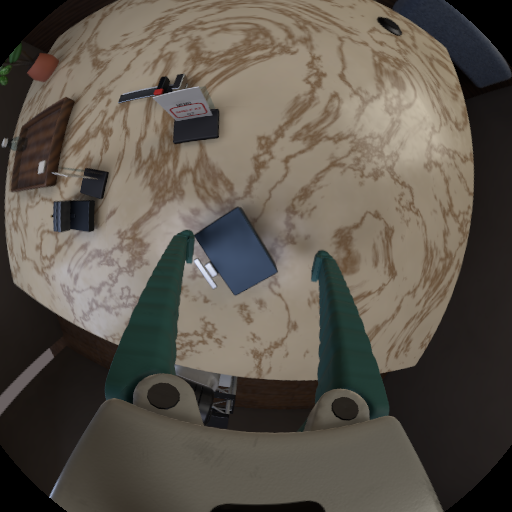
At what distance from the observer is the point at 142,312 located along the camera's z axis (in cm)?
7.9

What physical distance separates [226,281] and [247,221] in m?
0.109

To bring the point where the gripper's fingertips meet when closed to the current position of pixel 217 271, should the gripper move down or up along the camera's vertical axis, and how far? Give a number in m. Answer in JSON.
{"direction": "down", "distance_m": 0.030}

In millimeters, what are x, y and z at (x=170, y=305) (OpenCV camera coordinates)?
(-47, 27, 95)

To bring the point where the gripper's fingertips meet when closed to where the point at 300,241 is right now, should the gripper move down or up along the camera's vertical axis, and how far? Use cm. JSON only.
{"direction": "up", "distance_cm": 2.5}

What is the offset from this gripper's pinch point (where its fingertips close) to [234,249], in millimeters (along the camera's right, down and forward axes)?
(-32, -7, 11)

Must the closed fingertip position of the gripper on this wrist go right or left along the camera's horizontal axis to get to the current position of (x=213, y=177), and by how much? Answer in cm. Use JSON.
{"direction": "left", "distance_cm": 7.7}

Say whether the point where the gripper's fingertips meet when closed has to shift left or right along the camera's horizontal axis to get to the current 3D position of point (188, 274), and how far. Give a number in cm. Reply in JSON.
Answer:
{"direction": "left", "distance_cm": 13.8}

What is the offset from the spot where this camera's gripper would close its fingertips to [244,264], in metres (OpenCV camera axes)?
(-0.016, 0.018, 0.017)

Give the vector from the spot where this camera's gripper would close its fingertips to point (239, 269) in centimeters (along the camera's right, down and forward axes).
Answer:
(-2.5, 2.6, 1.9)

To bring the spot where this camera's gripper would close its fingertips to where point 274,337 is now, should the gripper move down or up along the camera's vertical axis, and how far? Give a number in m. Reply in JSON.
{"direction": "down", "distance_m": 0.196}

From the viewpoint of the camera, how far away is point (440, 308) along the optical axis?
419 mm

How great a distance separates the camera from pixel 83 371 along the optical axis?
1275mm

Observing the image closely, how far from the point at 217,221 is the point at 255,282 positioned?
12.1 centimetres

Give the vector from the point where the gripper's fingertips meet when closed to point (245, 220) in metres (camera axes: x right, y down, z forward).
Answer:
(-0.014, -0.053, -0.001)

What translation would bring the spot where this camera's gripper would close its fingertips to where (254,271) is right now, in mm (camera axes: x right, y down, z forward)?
(0, 30, 20)

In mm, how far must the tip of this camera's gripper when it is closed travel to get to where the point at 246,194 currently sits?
119

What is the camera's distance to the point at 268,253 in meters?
0.334

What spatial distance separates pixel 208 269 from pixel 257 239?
0.095 m

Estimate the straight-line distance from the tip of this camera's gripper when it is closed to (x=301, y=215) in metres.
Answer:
0.126
